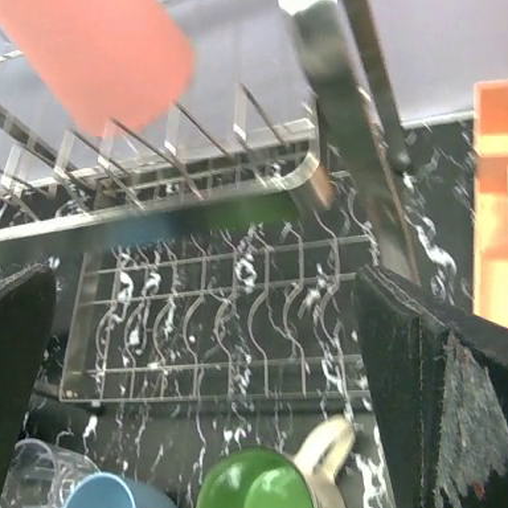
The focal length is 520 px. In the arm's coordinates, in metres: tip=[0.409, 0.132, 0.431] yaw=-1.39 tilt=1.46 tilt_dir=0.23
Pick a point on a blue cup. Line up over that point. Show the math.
Blue cup: pixel (106, 500)
Where the gripper would land: (401, 458)
Gap right in the image ≈ -0.274 m
Gap up in the image ≈ -0.027 m
Image right, in the arm's axes = (cos(yaw), sin(yaw)) = (cos(-1.39), sin(-1.39)) = (0.180, -0.984)
Image up, in the arm's axes = (-sin(yaw), cos(yaw)) = (0.984, 0.180)
Move = gap right × image right + gap up × image up = -0.274 × (0.180, -0.984) + (-0.027) × (0.984, 0.180) = (-0.076, 0.265) m
Goal = tip + move = (0.409, 0.132) + (-0.076, 0.265) = (0.333, 0.397) m
Length of the move = √((-0.076)² + 0.265²) = 0.276 m
Lined up already (within 0.02 m)? 0.276 ≥ 0.02, so no
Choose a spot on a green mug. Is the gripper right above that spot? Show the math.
Green mug: pixel (259, 487)
Where the gripper would land: (401, 458)
Gap right in the image ≈ -0.122 m
Gap up in the image ≈ -0.021 m
Image right, in the arm's axes = (cos(yaw), sin(yaw)) = (cos(-1.39), sin(-1.39)) = (0.180, -0.984)
Image up, in the arm's axes = (-sin(yaw), cos(yaw)) = (0.984, 0.180)
Move = gap right × image right + gap up × image up = -0.122 × (0.180, -0.984) + (-0.021) × (0.984, 0.180) = (-0.043, 0.116) m
Goal = tip + move = (0.409, 0.132) + (-0.043, 0.116) = (0.366, 0.248) m
Length of the move = √((-0.043)² + 0.116²) = 0.124 m
Lined up (within 0.02 m)? 0.124 ≥ 0.02, so no
